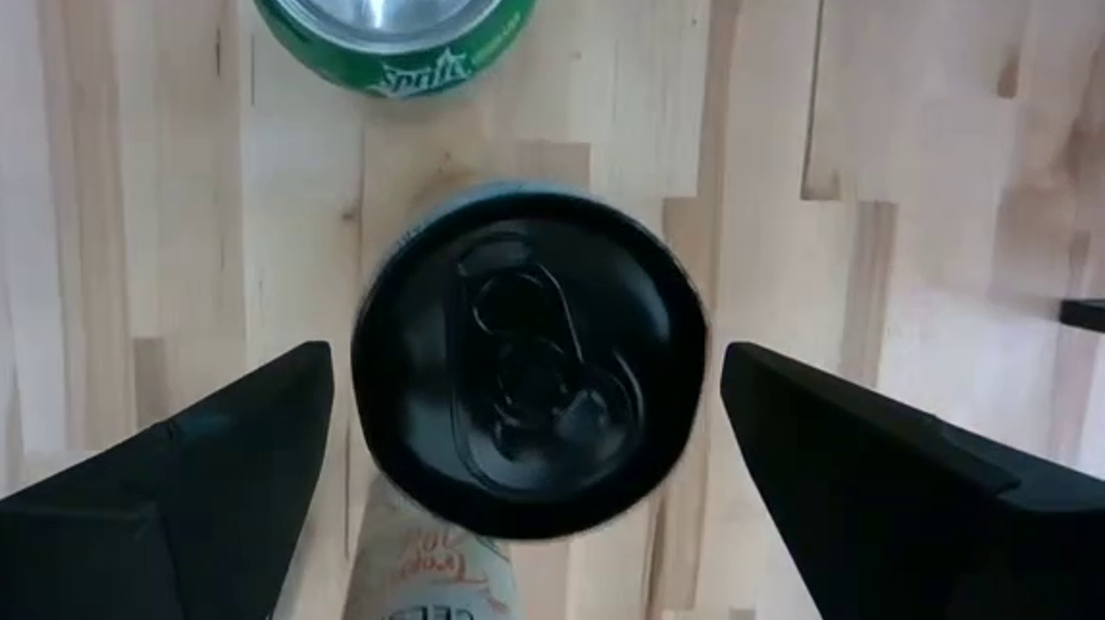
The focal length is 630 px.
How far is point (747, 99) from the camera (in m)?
0.24
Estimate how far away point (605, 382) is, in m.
0.10
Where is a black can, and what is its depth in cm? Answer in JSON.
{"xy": [530, 337], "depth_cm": 9.3}
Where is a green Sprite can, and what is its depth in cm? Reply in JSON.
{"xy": [397, 4], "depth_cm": 11.8}
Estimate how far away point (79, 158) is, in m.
0.23
